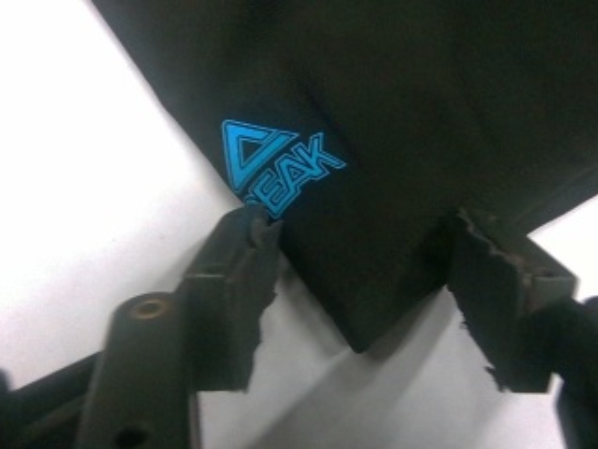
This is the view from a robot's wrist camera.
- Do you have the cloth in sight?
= yes
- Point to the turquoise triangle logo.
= <277, 169>
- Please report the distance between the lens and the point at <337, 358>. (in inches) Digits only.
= 4.0
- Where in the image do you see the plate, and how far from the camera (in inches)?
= can't see any plate
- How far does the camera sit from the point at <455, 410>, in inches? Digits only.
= 3.9
